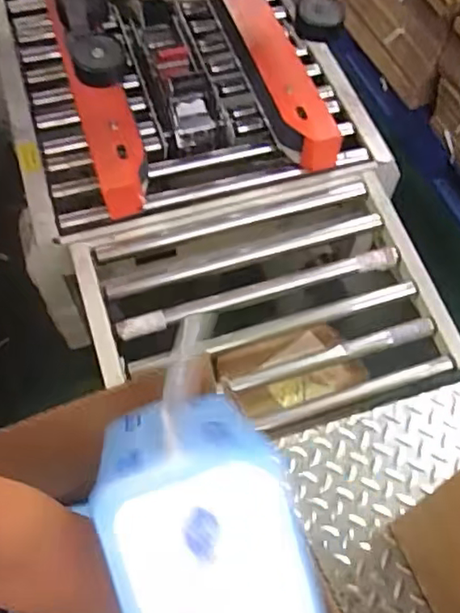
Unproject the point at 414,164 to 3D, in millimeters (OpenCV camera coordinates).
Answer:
(531, -408, 1688)

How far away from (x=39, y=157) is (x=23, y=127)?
120mm

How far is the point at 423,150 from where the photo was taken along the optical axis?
165.1 centimetres

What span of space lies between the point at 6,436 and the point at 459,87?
136.9 cm

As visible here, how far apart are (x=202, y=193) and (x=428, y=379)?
0.529m

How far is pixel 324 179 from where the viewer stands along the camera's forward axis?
1.128m

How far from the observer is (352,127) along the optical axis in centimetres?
117.3

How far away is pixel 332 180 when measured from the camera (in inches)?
44.37

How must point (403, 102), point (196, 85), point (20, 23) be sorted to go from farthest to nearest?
1. point (403, 102)
2. point (20, 23)
3. point (196, 85)

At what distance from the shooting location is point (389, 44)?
1583 millimetres

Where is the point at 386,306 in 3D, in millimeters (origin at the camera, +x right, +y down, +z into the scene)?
(283, -1, 1064)

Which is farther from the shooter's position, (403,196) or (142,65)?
(403,196)

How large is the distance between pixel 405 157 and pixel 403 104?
0.478 feet

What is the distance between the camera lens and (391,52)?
1.596m

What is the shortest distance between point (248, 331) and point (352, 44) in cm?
111.6

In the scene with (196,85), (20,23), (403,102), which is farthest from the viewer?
(403,102)

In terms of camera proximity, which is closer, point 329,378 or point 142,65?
point 329,378

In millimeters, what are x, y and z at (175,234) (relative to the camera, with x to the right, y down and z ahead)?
(-96, -129, 1060)

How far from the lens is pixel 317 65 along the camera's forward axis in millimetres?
1249

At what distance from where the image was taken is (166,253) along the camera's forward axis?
3.852ft

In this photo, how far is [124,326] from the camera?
0.996 m

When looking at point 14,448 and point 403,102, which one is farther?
point 403,102

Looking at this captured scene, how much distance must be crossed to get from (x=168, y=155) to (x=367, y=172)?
0.397 m
